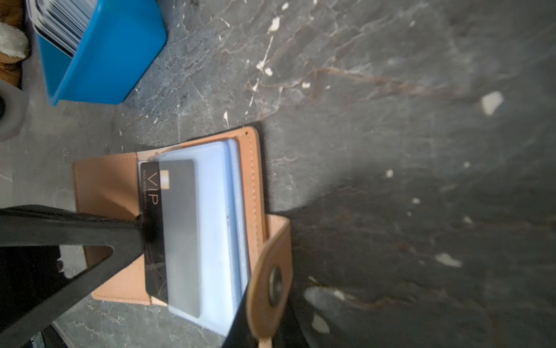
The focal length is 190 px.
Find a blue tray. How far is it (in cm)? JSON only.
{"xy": [124, 38], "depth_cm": 11.6}
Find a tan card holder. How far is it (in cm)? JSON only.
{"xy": [105, 177], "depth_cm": 13.5}
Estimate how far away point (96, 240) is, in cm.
10.8
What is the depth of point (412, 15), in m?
0.067
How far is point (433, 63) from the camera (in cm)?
6.5
